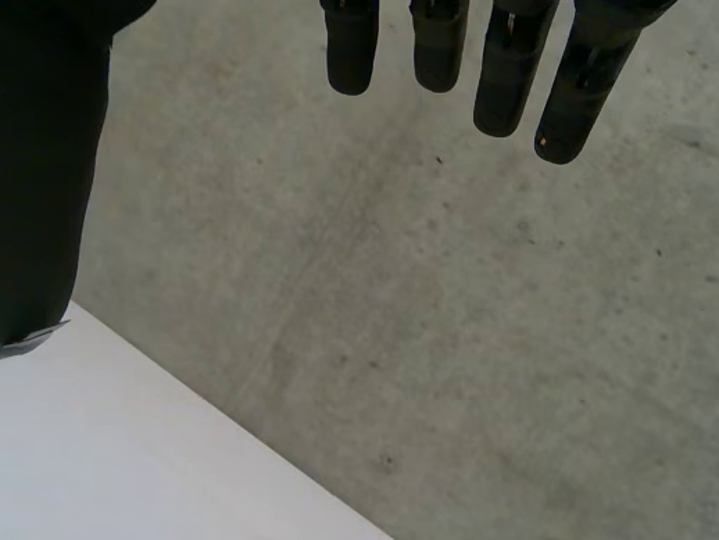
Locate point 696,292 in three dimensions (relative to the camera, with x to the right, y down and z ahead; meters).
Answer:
(0.360, 0.024, 0.602)

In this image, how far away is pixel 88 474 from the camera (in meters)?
0.456

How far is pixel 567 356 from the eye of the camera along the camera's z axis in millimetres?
629

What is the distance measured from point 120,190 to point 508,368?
0.597 meters

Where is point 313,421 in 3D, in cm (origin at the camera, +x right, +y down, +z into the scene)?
(-6.0, 19.5, 69.9)

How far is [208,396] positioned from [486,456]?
1.215 feet

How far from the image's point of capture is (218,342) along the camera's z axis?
740 millimetres

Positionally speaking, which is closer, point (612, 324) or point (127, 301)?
point (612, 324)

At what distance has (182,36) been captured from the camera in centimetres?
78.5

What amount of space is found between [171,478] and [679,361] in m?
0.544

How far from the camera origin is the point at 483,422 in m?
0.647

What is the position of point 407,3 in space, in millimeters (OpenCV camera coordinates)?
(60, -339, 705)

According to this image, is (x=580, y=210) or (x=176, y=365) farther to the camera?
(x=176, y=365)

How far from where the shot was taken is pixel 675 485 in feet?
1.949

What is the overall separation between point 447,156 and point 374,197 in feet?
0.338

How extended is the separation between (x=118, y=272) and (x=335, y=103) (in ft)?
1.303

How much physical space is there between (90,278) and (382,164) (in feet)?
1.533

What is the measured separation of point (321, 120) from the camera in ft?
2.372

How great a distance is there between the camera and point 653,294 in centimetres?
61.2

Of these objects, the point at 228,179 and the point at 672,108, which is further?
the point at 228,179

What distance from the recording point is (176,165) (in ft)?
2.537
